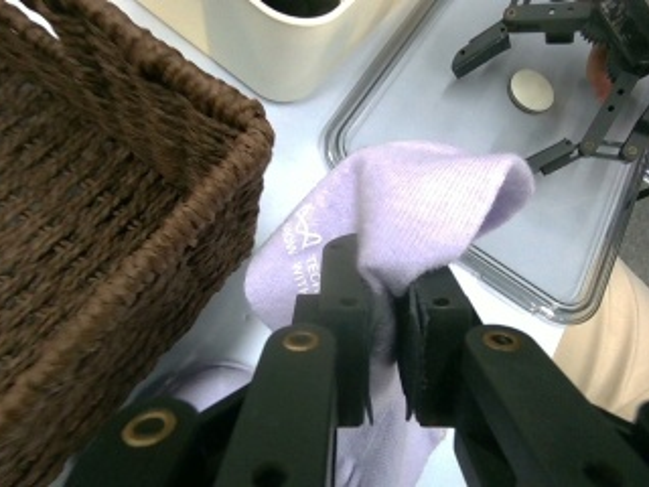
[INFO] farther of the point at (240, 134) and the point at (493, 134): the point at (493, 134)
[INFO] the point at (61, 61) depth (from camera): 186 millimetres
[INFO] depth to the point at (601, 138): 253 millimetres
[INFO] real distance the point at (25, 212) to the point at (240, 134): 155 millimetres
